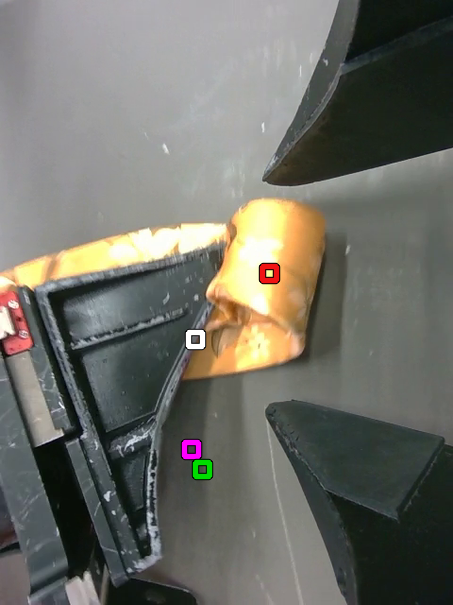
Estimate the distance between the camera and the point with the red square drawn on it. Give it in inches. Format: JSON {"answer_in": 5.1}
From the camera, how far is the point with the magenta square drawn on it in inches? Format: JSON {"answer_in": 6.9}
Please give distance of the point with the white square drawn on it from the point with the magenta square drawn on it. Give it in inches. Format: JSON {"answer_in": 2.5}
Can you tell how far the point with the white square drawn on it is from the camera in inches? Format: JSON {"answer_in": 5.8}
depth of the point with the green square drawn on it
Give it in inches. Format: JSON {"answer_in": 6.8}
